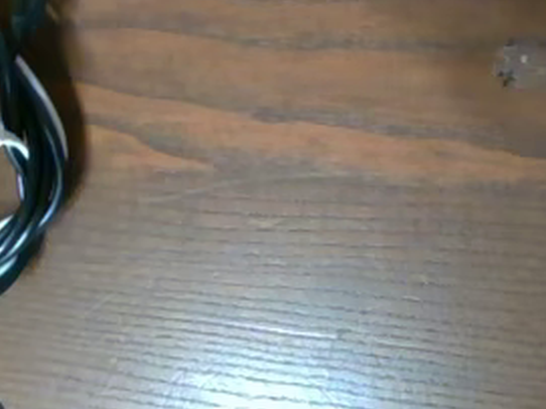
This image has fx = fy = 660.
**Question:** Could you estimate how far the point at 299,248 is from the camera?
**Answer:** approx. 23.9 cm

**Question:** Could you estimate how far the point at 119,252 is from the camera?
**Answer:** approx. 25.9 cm

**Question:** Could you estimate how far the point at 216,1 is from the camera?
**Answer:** approx. 24.5 cm

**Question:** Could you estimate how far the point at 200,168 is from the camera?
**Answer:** approx. 24.9 cm

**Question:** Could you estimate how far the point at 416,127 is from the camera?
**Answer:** approx. 22.6 cm

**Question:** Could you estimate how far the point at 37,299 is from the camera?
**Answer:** approx. 27.1 cm

